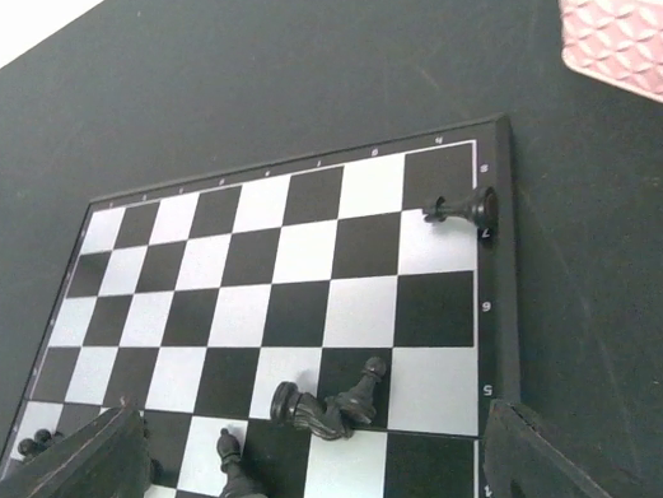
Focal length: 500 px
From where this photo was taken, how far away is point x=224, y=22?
Roughly 405 millimetres.
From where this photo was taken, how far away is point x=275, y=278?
Roughly 241 millimetres.
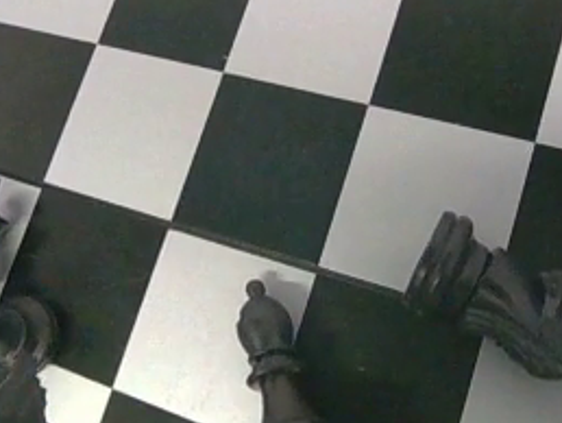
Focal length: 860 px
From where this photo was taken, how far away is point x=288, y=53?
Roughly 167 millimetres.
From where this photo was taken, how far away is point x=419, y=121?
Roughly 156 millimetres.
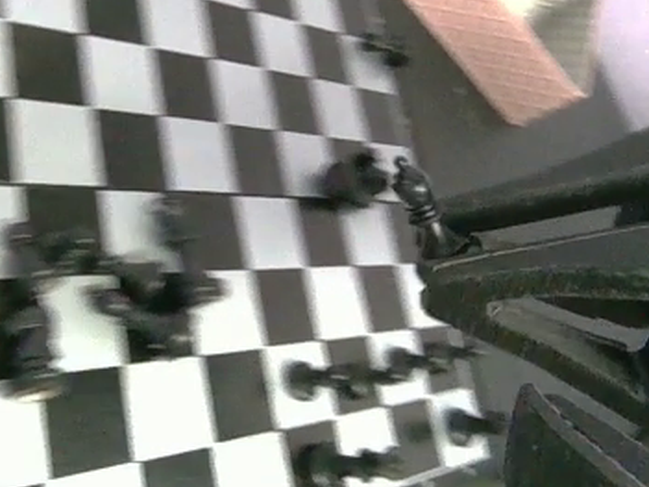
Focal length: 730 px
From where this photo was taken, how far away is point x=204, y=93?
Roughly 305 millimetres.
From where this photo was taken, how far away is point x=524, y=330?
Roughly 194 millimetres.
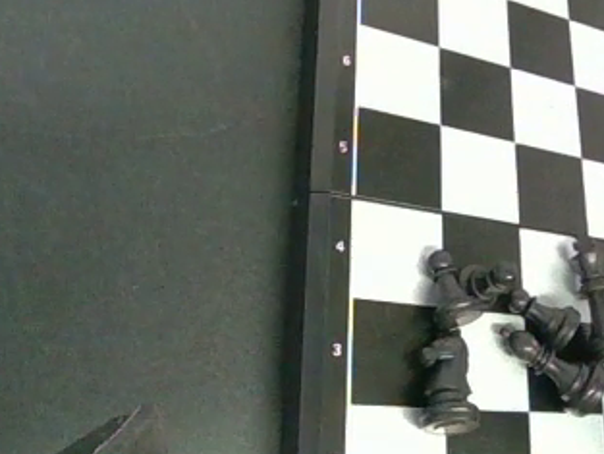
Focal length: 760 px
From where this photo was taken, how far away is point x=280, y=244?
Roughly 243 millimetres.
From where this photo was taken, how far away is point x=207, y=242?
Roughly 236 millimetres.
